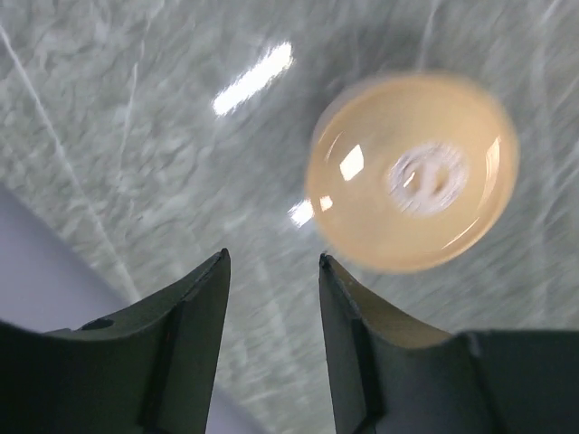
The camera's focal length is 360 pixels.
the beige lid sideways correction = right by 0.075 meters
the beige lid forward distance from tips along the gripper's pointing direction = 0.069 meters
